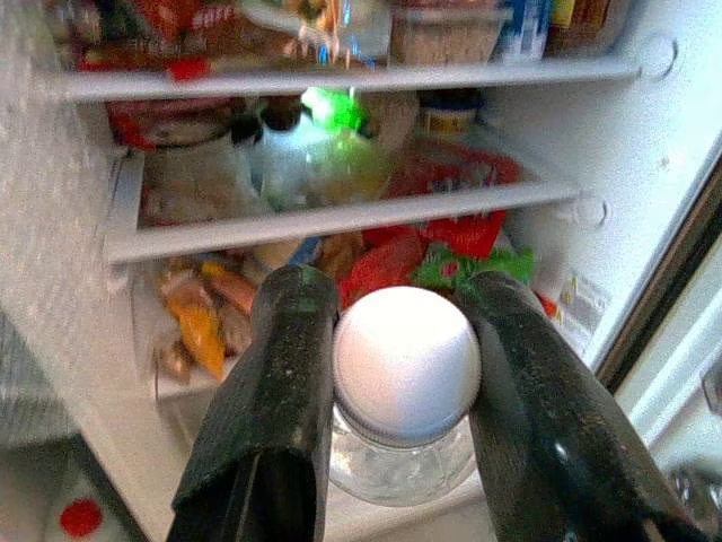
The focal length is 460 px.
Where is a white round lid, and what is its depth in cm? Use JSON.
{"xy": [407, 361], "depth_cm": 8.0}
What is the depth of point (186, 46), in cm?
35.6
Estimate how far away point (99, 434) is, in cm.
38.5
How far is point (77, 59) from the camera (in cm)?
32.6
